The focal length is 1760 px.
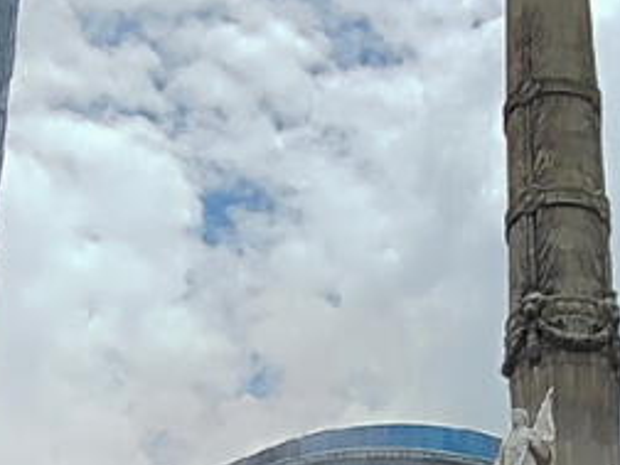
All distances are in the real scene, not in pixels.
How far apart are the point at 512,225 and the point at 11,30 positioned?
55.4m

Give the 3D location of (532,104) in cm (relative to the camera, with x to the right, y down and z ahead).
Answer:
(376, -217, 2954)

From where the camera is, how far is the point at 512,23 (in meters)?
30.7

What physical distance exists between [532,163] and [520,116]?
1140 millimetres

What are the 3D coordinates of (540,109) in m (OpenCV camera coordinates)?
(3.87, -2.08, 29.46)

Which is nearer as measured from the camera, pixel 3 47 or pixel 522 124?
pixel 522 124

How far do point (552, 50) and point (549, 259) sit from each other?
4.08 meters

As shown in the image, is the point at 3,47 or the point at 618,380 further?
the point at 3,47

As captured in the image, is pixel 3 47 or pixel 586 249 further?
pixel 3 47

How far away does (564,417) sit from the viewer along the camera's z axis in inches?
1048

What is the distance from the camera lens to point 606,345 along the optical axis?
2729 cm

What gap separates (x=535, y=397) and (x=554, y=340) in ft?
3.06

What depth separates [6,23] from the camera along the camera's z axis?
265 ft

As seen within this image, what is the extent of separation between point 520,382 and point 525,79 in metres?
5.52

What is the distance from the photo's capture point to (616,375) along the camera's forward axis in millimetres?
27378

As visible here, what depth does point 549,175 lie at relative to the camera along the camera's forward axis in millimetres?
28664

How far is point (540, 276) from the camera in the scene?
91.4ft

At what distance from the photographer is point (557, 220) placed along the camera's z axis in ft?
92.3

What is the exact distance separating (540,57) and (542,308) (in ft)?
15.9

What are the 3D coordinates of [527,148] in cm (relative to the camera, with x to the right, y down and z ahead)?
(364, -141, 2926)

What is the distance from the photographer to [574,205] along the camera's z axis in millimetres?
28297
